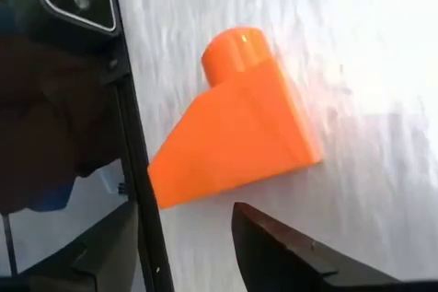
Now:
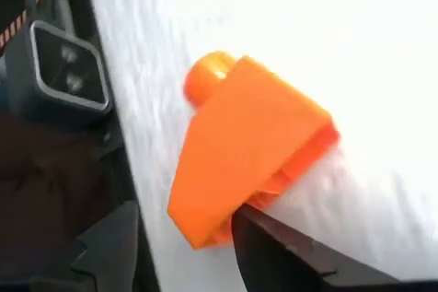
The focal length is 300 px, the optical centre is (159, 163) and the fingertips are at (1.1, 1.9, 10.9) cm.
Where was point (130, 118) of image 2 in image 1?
[138, 45]
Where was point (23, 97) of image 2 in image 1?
[28, 16]
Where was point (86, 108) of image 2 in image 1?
[93, 28]
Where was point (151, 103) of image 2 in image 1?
[160, 31]
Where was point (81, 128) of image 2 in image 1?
[87, 51]
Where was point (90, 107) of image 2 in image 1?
[97, 28]
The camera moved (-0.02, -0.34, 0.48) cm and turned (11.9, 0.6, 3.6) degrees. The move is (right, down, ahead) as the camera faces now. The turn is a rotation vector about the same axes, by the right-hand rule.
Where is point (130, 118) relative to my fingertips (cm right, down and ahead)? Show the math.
In image 1: (138, 45)
Lens distortion: small
Corrected for the turn = (138, 45) rotated by (-11.9, -0.6, -3.6) degrees = (131, 114)
Shift in y = 114 - 118 = -4 px, too small to triangulate
Estimated depth ≈ 17.0 cm
Right of the camera = (x - centre x) × depth / focal length = (130 - 159) × 17.0 / 300 = -1.6 cm
Down from the camera = (y - centre y) × depth / focal length = (118 - 163) × 17.0 / 300 = -2.5 cm
Offset = (right, down, depth) - fingertips = (-1.6, -2.5, 17.0) - (1.1, 1.9, 10.9) = (-2.7, -4.4, 6.1) cm
Would closing now pinch that exact spot? no
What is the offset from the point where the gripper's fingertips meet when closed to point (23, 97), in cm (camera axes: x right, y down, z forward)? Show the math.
In image 1: (28, 16)
Lens distortion: small
Corrected for the turn = (28, 16) rotated by (-11.9, -0.6, -3.6) degrees = (27, 94)
Shift in x = 27 - 23 = 4 px, too small to triangulate
Estimated depth ≈ 14.1 cm
Right of the camera = (x - centre x) × depth / focal length = (23 - 159) × 14.1 / 300 = -6.4 cm
Down from the camera = (y - centre y) × depth / focal length = (97 - 163) × 14.1 / 300 = -3.1 cm
Offset = (right, down, depth) - fingertips = (-6.4, -3.1, 14.1) - (1.1, 1.9, 10.9) = (-7.5, -5.0, 3.2) cm
Would closing now pinch that exact spot? no
